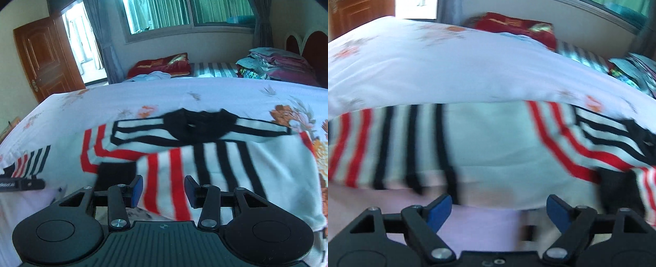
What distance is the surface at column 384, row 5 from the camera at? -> 1614 millimetres
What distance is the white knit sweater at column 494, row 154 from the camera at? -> 232 millimetres
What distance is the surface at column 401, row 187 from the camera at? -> 179 millimetres
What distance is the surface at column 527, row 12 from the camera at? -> 1516 millimetres
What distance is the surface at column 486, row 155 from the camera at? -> 230 millimetres
